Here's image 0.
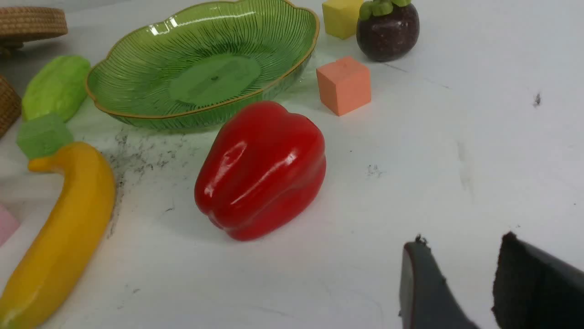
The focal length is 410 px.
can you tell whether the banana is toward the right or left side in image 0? Left.
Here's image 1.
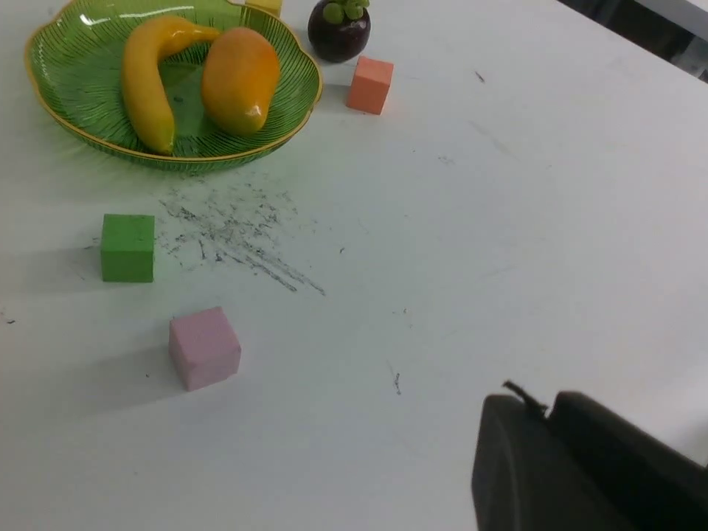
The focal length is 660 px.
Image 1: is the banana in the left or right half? Left.
